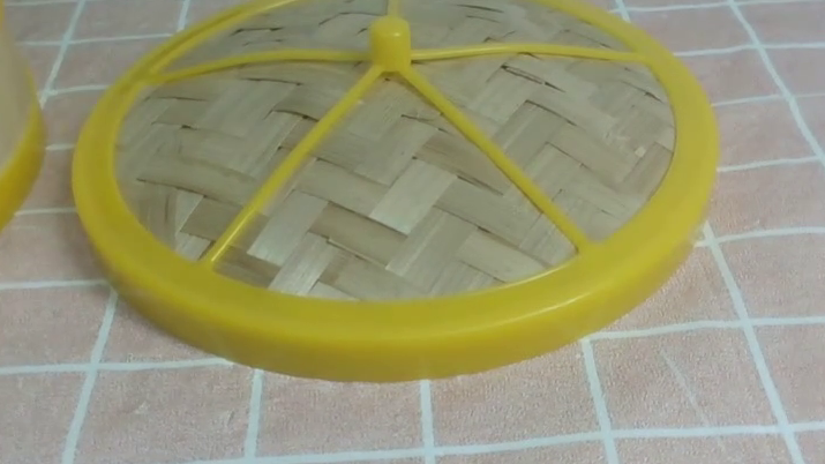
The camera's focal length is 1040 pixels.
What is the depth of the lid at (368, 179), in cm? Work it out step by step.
Physical size ≈ 21.4 cm
Endpoints: (79, 204), (716, 151)
Size in pixels = sqrt((716 - 79)^2 + (204 - 151)^2) = 639 px
Distance from the camera = focal length * physical size / size in pixels = 1040 * 21.4 / 639 = 34.8 cm
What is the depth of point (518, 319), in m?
0.301
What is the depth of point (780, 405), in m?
0.297
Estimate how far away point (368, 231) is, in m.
0.319
